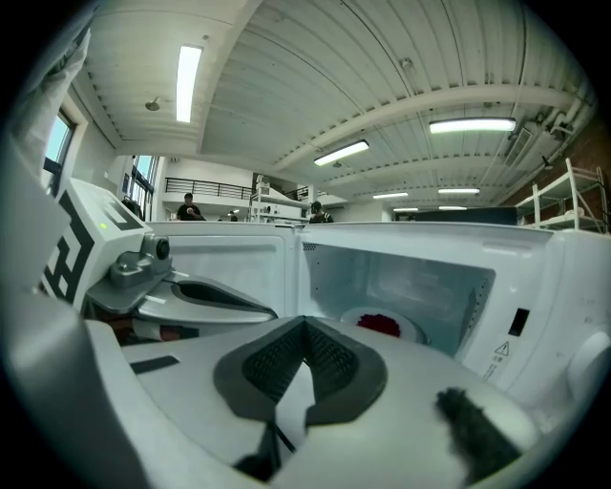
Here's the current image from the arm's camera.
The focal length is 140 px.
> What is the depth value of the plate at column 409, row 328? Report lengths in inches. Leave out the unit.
9
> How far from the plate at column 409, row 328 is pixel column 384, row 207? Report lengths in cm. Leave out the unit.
499
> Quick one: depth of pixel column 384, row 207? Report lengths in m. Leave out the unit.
4.43
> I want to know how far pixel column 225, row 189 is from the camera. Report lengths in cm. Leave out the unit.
493
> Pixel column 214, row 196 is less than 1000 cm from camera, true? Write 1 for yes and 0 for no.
1
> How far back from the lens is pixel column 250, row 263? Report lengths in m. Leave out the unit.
0.25
